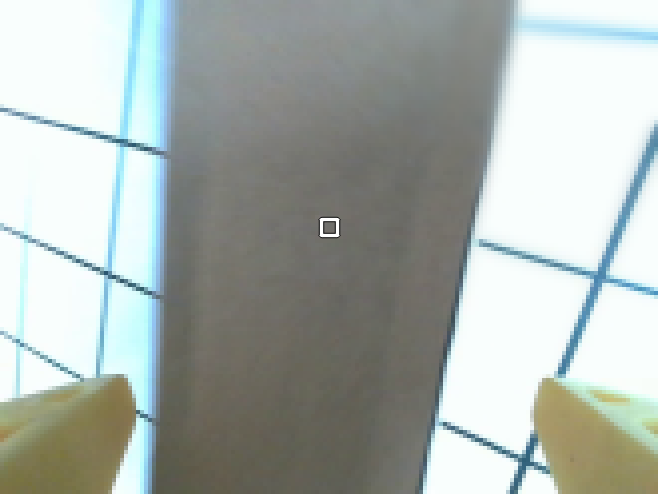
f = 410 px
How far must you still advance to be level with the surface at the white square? About 144 mm along the axis.
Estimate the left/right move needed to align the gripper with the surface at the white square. 1 mm to the left to line up with the surface at the white square.
